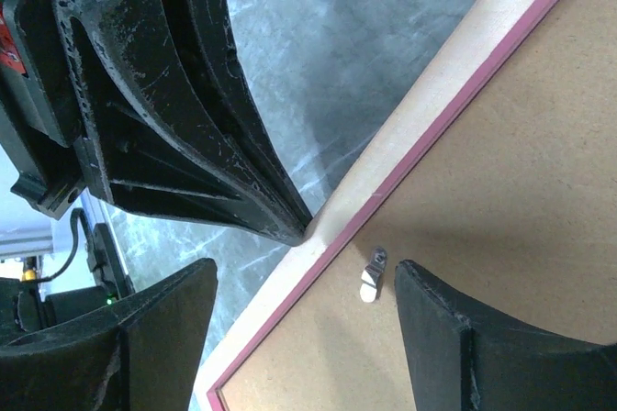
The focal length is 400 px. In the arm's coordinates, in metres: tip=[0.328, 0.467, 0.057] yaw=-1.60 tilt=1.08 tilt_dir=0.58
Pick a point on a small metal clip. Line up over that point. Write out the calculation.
Small metal clip: pixel (375, 270)
Going straight down, the gripper lands at: (361, 259)
Offset right in the picture ≈ 0.008 m
Offset up in the picture ≈ -0.003 m
Picture right, in the arm's axes = (cos(yaw), sin(yaw)) = (cos(-1.60), sin(-1.60)) = (-0.029, -1.000)
Picture up, in the arm's axes = (-sin(yaw), cos(yaw)) = (1.000, -0.029)
Move = offset right · picture right + offset up · picture up = 0.008 · (-0.029, -1.000) + (-0.003) · (1.000, -0.029) = (-0.003, -0.008) m
Target = tip + move = (0.328, 0.467) + (-0.003, -0.008) = (0.325, 0.459) m
Distance to move = √((-0.003)² + (-0.008)²) = 0.009 m
Lined up already (within 0.02 m)? 0.009 < 0.02, so yes
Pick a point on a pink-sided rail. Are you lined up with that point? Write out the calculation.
Pink-sided rail: pixel (212, 394)
Going straight down, the gripper lands at: (361, 259)
Offset right in the picture ≈ -0.131 m
Offset up in the picture ≈ -0.108 m
Picture right, in the arm's axes = (cos(yaw), sin(yaw)) = (cos(-1.60), sin(-1.60)) = (-0.029, -1.000)
Picture up, in the arm's axes = (-sin(yaw), cos(yaw)) = (1.000, -0.029)
Move = offset right · picture right + offset up · picture up = -0.131 · (-0.029, -1.000) + (-0.108) · (1.000, -0.029) = (-0.104, 0.134) m
Target = tip + move = (0.328, 0.467) + (-0.104, 0.134) = (0.224, 0.601) m
Distance to move = √((-0.104)² + 0.134²) = 0.170 m
Lined up (within 0.02 m)? 0.170 ≥ 0.02, so no
